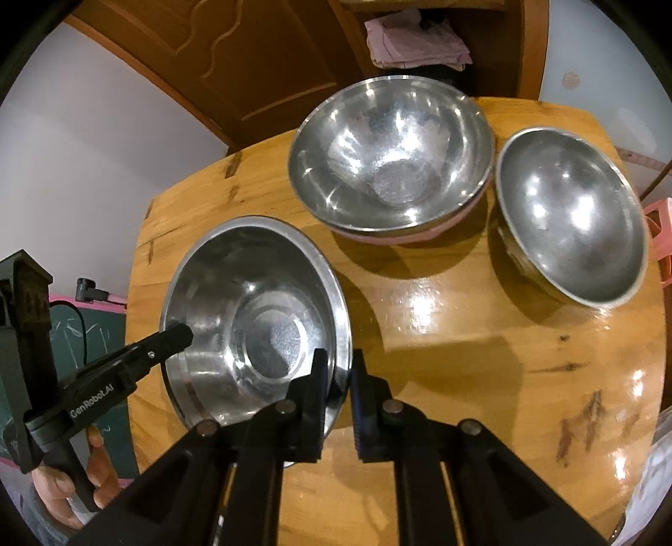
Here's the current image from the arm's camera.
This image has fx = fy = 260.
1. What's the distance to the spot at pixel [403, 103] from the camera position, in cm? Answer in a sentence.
The spot at pixel [403, 103] sits about 13.0 centimeters away.
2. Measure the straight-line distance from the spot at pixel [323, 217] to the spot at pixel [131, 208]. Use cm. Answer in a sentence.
They're about 103.7 centimeters apart.
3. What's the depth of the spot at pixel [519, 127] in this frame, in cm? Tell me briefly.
15.4 centimeters, roughly.
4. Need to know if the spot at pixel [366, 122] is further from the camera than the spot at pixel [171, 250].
nope
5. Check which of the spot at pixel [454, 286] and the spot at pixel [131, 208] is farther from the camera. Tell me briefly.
The spot at pixel [131, 208], by depth.
